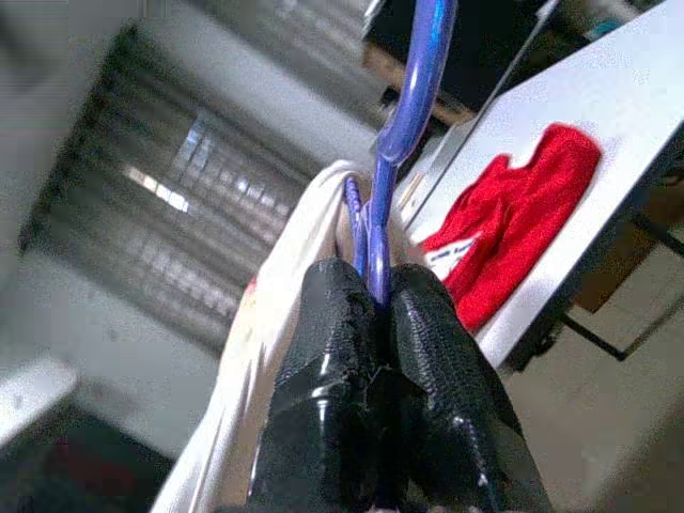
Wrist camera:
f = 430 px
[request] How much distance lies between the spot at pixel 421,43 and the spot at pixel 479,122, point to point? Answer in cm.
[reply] 106.2 cm
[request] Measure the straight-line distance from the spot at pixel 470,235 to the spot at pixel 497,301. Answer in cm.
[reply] 15.1 cm
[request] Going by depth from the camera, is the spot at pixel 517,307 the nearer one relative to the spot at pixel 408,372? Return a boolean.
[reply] false
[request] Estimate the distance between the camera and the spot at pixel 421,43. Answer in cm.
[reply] 6.4 cm
